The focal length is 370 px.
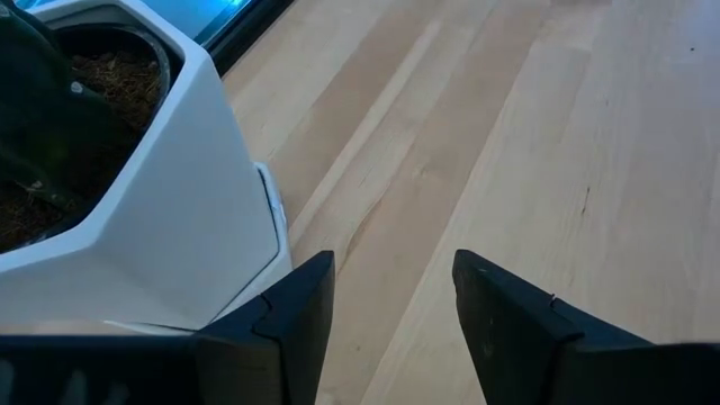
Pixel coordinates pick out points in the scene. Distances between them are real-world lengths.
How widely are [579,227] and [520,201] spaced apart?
0.038m

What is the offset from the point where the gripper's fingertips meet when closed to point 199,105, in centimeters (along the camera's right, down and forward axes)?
(-6.9, -5.5, 2.1)

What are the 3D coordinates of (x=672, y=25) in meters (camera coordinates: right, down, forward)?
(0.256, -0.150, 0.299)

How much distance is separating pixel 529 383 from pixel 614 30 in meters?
0.347

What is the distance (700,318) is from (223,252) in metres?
0.251

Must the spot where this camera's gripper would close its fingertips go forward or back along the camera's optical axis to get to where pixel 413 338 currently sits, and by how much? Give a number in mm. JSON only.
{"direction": "forward", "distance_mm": 96}

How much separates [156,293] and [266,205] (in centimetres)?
7.8

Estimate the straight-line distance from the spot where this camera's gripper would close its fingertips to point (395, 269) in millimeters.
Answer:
119

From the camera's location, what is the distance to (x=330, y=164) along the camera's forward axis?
271 millimetres

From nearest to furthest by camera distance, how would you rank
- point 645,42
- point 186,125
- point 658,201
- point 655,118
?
1. point 186,125
2. point 658,201
3. point 655,118
4. point 645,42

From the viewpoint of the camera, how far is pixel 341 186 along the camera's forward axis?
0.261 metres

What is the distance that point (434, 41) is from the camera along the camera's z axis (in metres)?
0.323

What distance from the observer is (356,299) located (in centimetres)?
22.0

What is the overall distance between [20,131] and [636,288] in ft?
0.945

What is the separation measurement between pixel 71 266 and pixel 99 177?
5.1 cm

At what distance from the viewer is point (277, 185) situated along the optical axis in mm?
268

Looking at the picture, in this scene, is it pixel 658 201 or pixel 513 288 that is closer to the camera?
pixel 513 288

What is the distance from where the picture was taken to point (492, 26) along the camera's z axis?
0.323 m

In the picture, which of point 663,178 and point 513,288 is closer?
point 513,288

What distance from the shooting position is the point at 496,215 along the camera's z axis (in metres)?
0.236

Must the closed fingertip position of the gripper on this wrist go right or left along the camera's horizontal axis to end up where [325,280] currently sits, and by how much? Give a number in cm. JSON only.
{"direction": "left", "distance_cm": 1.9}

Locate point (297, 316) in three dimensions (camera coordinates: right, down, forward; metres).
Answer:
(-0.012, 0.020, 0.066)

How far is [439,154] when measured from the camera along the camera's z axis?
0.866ft

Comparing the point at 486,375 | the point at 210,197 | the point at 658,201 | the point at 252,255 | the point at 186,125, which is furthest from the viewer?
the point at 658,201

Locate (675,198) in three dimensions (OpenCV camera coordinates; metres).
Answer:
(0.197, -0.005, 0.228)

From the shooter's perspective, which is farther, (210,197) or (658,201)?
(658,201)

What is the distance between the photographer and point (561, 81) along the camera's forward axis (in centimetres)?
28.4
